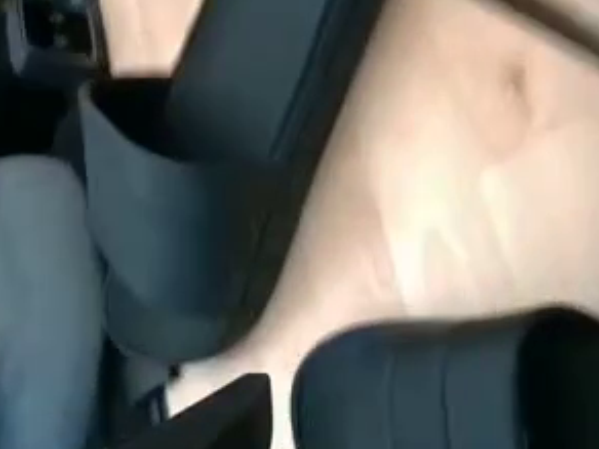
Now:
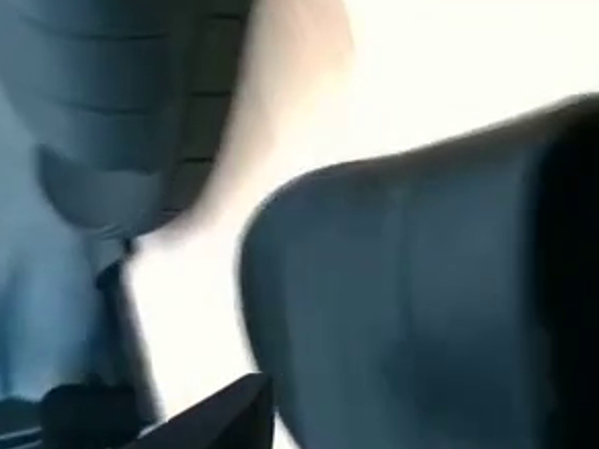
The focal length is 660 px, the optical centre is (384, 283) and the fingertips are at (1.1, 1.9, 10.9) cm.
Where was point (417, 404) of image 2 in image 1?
out of view
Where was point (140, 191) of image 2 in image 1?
[204, 332]
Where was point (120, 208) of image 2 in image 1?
[182, 342]
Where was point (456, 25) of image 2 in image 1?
[454, 232]
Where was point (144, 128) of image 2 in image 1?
[216, 287]
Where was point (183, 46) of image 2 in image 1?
[257, 234]
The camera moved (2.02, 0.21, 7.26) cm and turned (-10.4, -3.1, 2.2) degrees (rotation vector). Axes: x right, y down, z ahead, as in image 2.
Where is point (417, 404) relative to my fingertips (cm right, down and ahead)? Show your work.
Match in image 1: out of view, so can't triangulate
Depth by eye ≈ 10.9 cm
Right of the camera = (x − centre x) × depth / focal length = (417 − 384) × 10.9 / 660 = 0.5 cm
Down from the camera = (y − centre y) × depth / focal length = (404 − 283) × 10.9 / 660 = 2.0 cm
Offset = (right, down, depth) − fingertips = (0.5, 2.0, 10.9) − (1.1, 1.9, 10.9) = (-0.6, 0.1, 0.0) cm
Would closing now pinch that exact spot? yes
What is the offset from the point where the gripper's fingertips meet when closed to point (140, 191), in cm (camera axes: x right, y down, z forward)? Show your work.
Match in image 1: (204, 332)
Lens distortion: small
Corrected for the turn = (204, 332) rotated by (10.4, 3.1, -2.2) degrees = (241, 218)
Disparity in x = 241 − 140 = 101 px
Pixels from centre = 241 − 384 = -143 px
Depth = (focal length × move right − pixels from centre × move ahead) / disparity = (660 × 2.02 − (-143) × 7.26) / 101 = (1333.2 − (-1038.18)) / 101 = 2371.38 / 101 = 23.5 cm
Right of the camera = (x − centre x) × depth / focal length = (140 − 384) × 23.5 / 660 = -8.7 cm
Down from the camera = (y − centre y) × depth / focal length = (191 − 283) × 23.5 / 660 = -3.3 cm
Offset = (right, down, depth) − fingertips = (-8.7, -3.3, 23.5) − (1.1, 1.9, 10.9) = (-9.8, -5.2, 12.6) cm
Would closing now pinch that exact spot? no
